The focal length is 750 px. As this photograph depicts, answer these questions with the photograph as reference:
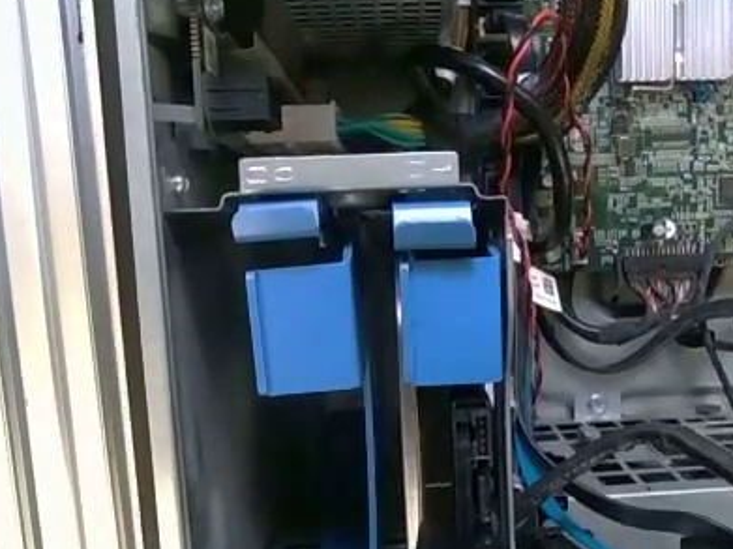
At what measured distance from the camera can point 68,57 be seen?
30.9 cm

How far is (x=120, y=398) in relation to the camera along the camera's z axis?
312mm

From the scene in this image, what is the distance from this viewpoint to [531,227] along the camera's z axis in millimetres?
243

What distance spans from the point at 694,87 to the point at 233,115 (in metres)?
0.195

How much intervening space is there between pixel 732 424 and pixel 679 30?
0.151 metres

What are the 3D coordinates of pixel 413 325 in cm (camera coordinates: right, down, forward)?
(1.0, 1.0, 15.1)

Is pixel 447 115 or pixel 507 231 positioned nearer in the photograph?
pixel 507 231

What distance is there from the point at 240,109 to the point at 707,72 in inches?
7.59

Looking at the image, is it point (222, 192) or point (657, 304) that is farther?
point (657, 304)

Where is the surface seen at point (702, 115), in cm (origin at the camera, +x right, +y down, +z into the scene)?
(13.0, -6.2, 28.1)

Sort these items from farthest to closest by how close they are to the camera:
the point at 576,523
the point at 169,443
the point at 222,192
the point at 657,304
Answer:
the point at 657,304
the point at 576,523
the point at 222,192
the point at 169,443

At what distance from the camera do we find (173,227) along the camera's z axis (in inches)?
5.83

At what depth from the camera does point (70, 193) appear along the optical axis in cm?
31.0

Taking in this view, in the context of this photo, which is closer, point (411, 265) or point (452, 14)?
point (411, 265)

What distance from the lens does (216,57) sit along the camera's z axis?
0.566 feet

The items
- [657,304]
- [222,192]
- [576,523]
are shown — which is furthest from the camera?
[657,304]

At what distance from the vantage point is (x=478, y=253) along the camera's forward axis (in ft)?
0.503

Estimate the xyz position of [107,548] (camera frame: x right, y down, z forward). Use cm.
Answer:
(-10.8, 11.4, 31.2)

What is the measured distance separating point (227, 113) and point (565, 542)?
115 millimetres

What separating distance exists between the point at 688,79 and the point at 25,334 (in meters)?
0.279

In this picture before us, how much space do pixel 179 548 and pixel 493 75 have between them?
144 millimetres

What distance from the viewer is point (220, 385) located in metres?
0.179

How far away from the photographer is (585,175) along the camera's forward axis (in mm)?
281
